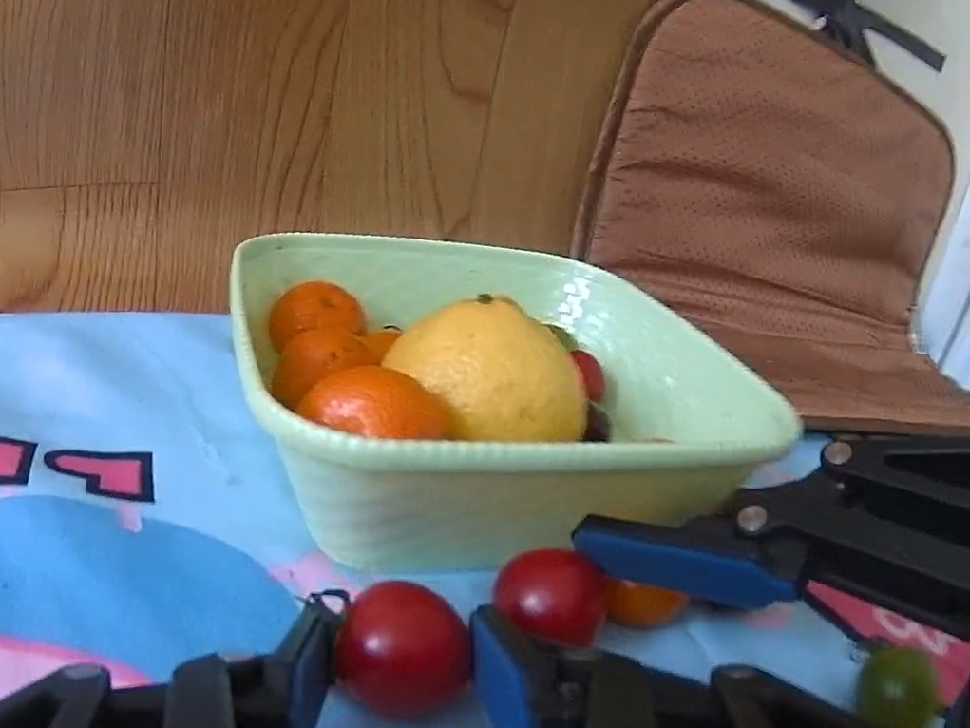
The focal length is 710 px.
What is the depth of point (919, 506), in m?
0.12
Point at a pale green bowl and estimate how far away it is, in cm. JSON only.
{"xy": [385, 507], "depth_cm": 16.9}
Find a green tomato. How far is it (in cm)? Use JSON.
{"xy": [897, 682], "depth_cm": 15.6}
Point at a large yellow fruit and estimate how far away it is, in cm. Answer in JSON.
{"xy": [506, 382], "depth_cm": 19.3}
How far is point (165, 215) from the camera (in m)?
0.34
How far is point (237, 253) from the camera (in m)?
0.25
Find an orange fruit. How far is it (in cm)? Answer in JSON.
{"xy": [380, 403], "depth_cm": 17.1}
